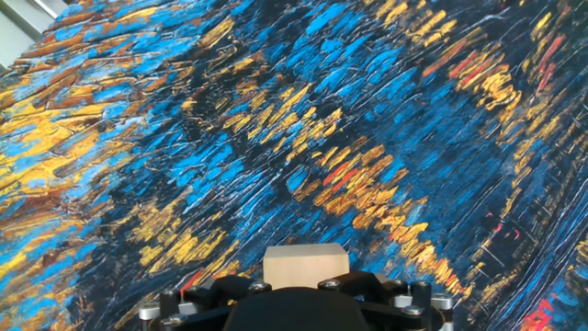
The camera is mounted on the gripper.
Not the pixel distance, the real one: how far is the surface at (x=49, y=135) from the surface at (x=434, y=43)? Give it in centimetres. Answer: Approx. 33.1 centimetres.
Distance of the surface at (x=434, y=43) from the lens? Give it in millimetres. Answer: Approx. 356 millimetres.
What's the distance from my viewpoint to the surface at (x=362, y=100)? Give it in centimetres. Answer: Approx. 35.2 centimetres.
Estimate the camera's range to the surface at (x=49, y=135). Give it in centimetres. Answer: Approx. 34.2 centimetres.
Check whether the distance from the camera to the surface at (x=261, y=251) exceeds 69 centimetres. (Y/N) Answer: N.
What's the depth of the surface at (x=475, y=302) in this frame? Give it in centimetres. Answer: Approx. 34.9 centimetres.
